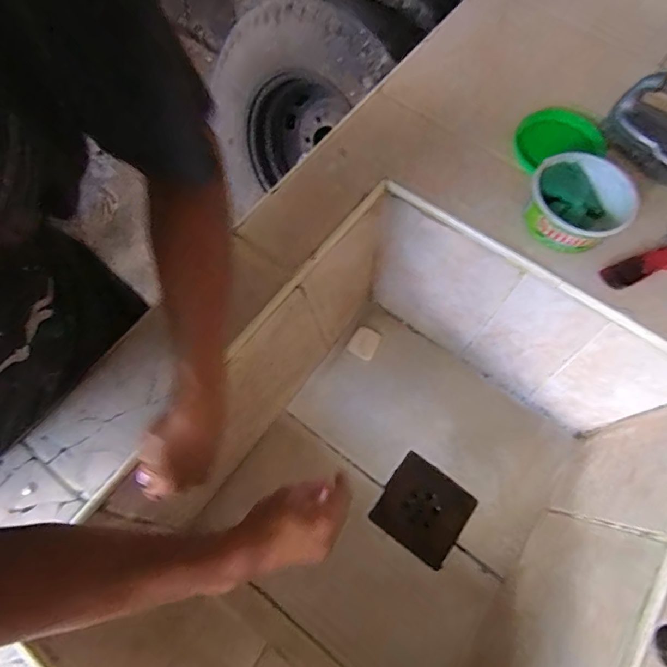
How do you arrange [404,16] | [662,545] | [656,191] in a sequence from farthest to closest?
[404,16]
[656,191]
[662,545]

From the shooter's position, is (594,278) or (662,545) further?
(594,278)

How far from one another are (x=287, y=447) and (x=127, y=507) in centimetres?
21.4

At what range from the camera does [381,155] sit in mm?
561

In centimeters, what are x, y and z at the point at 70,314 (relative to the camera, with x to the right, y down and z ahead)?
(-22.8, -1.6, 37.2)

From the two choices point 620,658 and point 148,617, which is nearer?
point 620,658

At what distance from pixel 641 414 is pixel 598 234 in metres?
0.239

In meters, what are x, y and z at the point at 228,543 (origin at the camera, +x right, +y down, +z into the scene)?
(-0.085, 0.170, 0.348)

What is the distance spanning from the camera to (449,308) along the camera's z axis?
0.594m

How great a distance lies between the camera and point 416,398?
2.013ft

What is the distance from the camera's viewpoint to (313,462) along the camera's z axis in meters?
0.581

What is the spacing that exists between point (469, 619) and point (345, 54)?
3.527ft

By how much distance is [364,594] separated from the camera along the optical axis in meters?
0.525

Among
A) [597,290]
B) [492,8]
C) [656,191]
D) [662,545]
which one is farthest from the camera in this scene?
[492,8]

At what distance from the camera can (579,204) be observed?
1.624ft

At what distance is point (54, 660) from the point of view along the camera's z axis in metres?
0.355

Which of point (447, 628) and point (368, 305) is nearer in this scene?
point (447, 628)

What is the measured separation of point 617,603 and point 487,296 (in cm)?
34.3

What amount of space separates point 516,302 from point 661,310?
0.149 metres

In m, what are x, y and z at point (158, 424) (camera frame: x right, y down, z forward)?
(-0.149, 0.078, 0.365)

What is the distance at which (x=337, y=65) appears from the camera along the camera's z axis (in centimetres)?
99.7

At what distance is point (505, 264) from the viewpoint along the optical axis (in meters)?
0.521

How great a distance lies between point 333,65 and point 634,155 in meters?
0.710
